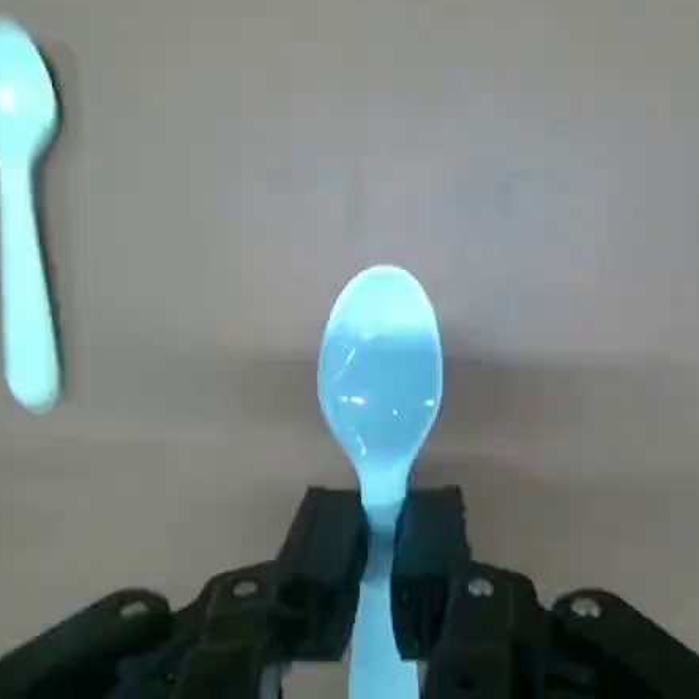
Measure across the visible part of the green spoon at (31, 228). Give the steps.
Physical size ~ 16.6 cm
Edge pixels: (6, 18), (52, 406)
Apparent size = sqrt((52 - 6)**2 + (406 - 18)**2) = 391 px
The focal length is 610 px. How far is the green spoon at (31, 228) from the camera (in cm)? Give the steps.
Depth = focal length * physical size / apparent size = 610 * 16.6 / 391 = 25.9 cm
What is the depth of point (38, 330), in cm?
26.0
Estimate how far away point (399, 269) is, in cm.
25.9
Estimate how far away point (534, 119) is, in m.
0.255
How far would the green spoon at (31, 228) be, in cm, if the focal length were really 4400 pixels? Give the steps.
Depth = focal length * physical size / apparent size = 4400 * 16.6 / 391 = 186.8 cm
